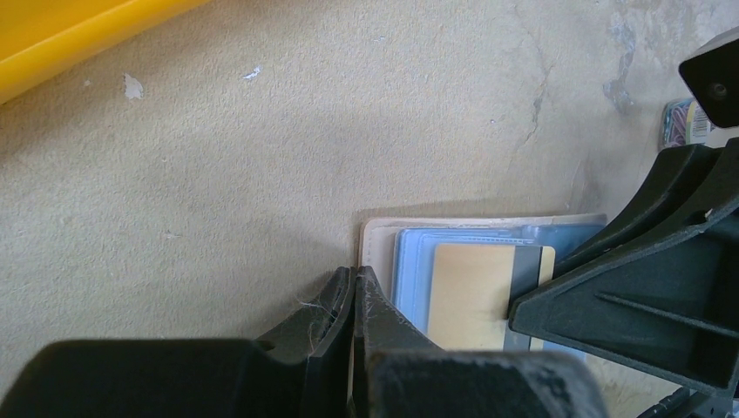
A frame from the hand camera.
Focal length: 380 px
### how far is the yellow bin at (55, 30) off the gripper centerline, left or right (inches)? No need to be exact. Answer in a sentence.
In the left-right direction, the yellow bin at (55, 30) is displaced from the claw by 2 in to the left.

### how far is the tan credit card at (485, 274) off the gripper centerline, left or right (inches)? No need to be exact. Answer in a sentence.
In the left-right direction, the tan credit card at (485, 274) is displaced from the claw by 2 in to the right.

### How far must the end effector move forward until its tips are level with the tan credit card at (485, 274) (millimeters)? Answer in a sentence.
Ignoring sideways offset, the tan credit card at (485, 274) is ahead of the fingertips along the gripper's axis by 9 mm.

